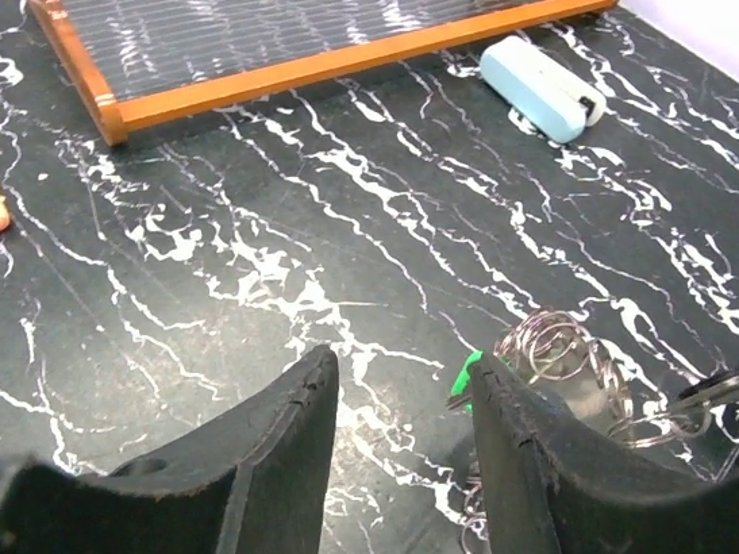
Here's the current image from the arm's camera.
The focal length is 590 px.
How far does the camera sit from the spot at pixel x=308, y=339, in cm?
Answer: Somewhere near 33.8 centimetres.
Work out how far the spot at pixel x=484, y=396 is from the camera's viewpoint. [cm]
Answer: Somewhere near 11.7 centimetres.
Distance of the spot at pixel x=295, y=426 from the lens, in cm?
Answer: I'd estimate 10.0 centimetres.
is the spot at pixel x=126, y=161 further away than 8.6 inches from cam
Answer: yes
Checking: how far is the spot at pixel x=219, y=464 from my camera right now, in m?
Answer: Around 0.078 metres.
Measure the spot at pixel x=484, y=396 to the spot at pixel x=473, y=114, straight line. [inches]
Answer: roughly 15.4 inches
